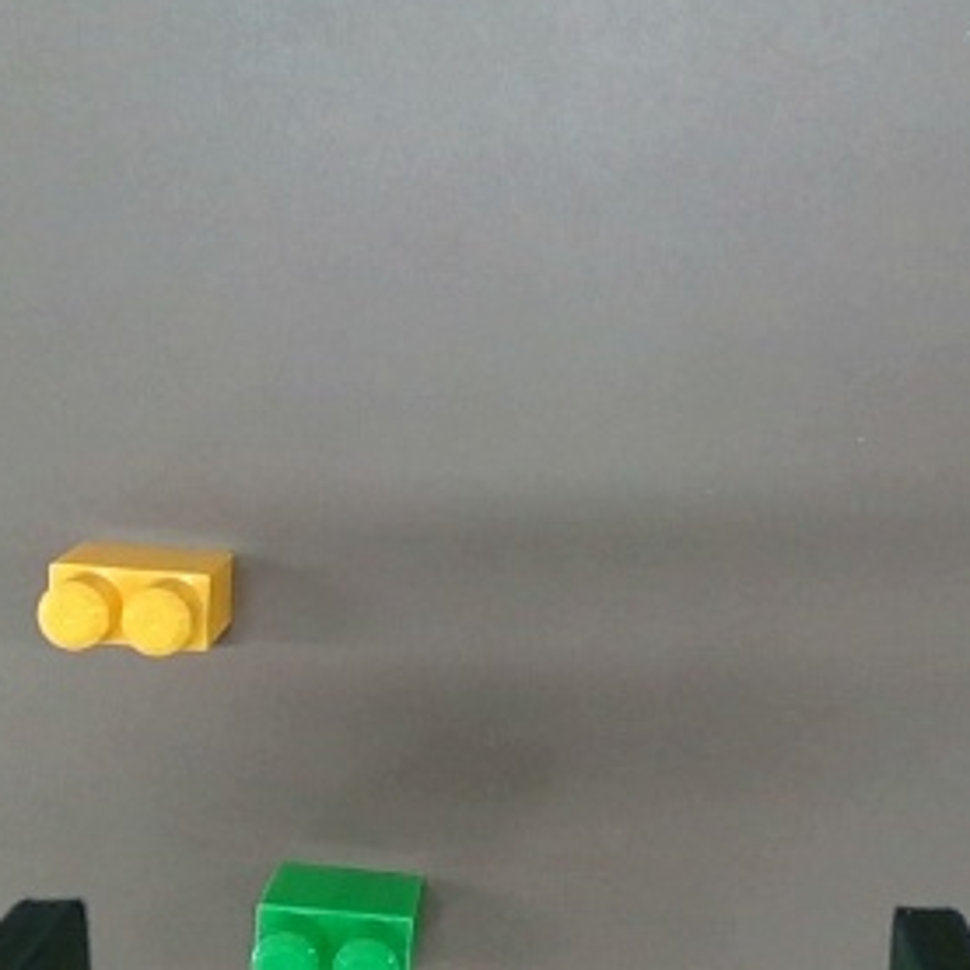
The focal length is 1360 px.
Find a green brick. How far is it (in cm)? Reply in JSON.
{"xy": [334, 919], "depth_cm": 54.3}
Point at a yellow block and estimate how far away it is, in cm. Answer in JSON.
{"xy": [145, 600], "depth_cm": 50.9}
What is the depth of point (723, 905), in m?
0.583
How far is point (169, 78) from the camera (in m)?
0.530
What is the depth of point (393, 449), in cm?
55.3
